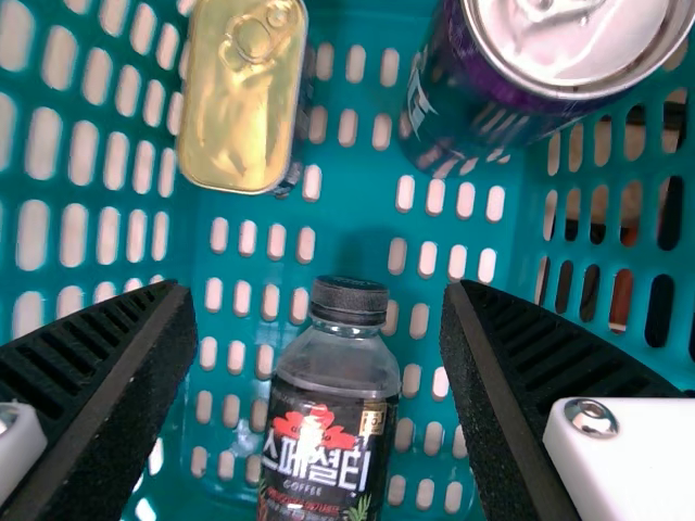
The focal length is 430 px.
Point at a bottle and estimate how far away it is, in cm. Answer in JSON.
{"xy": [332, 433], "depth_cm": 19.2}
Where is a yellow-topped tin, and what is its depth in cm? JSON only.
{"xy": [243, 91], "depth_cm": 20.4}
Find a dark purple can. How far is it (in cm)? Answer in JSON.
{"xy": [488, 99], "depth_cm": 11.2}
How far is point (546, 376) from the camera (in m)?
0.083
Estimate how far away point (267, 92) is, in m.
0.204
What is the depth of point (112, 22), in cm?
17.5
